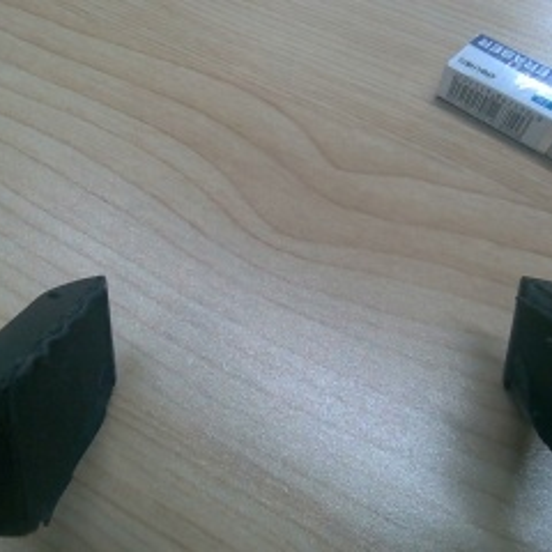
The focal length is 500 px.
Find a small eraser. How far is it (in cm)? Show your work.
Position in the image: (525, 97)
Opposite edges: (511, 137), (547, 68)
Apparent size = sqrt((547 - 511)^2 + (137 - 68)^2) = 78 px
True size ≈ 1.9 cm
Depth = focal length * true size / apparent size = 500 * 1.9 / 78 = 12.2 cm
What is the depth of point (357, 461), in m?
0.095
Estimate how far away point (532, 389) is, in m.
0.083
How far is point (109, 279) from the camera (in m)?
0.114
